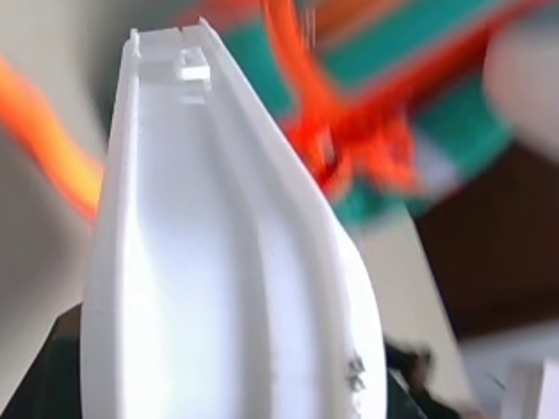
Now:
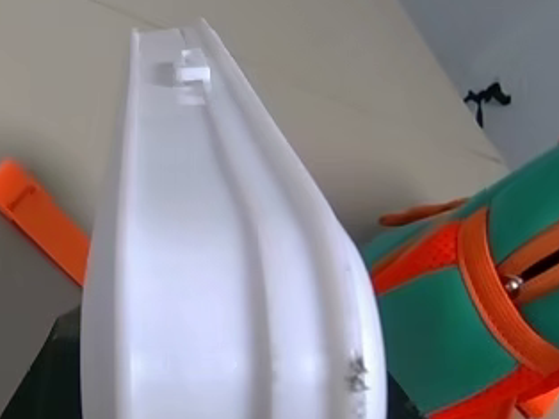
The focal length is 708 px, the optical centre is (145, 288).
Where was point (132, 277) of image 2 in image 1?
moved
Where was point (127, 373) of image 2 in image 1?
moved
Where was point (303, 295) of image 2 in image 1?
moved
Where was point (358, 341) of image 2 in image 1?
on the gripper
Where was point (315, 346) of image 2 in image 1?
moved
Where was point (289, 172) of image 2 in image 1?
on the gripper
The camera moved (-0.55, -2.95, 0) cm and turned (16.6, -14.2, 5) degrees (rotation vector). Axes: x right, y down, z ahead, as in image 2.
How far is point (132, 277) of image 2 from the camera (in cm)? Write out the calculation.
Same point in image 1: it moved, so can't triangulate
Estimated depth ≈ 7.5 cm
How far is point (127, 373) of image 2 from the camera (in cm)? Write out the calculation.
Same point in image 1: it moved, so can't triangulate
Estimated depth ≈ 7.2 cm
